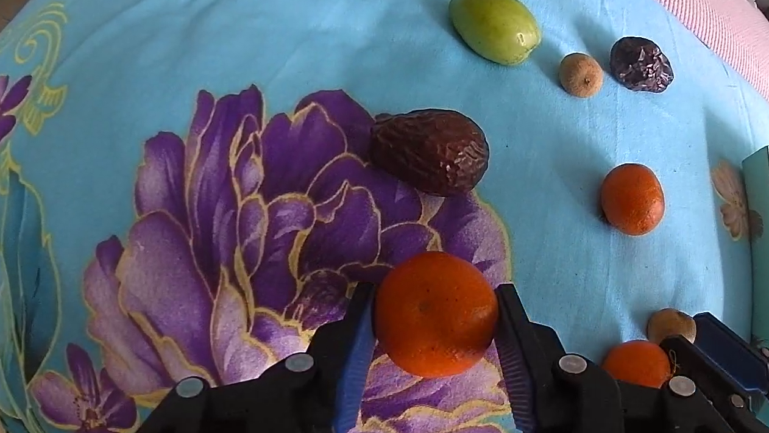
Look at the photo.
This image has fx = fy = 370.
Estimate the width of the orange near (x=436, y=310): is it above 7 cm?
Nope.
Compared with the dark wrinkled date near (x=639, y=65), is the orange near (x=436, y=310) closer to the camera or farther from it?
closer
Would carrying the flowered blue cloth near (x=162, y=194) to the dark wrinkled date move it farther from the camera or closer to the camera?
farther
